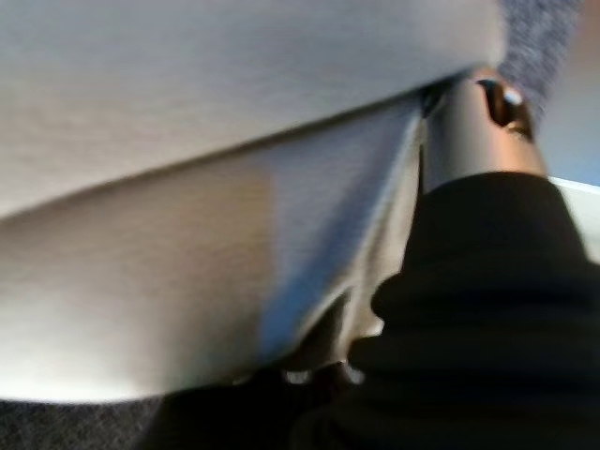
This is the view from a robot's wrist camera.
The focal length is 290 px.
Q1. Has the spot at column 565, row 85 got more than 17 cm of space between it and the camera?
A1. Yes.

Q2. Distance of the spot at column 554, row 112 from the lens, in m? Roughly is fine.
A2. ~0.30 m.

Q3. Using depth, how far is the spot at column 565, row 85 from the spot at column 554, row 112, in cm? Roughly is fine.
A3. ~3 cm.

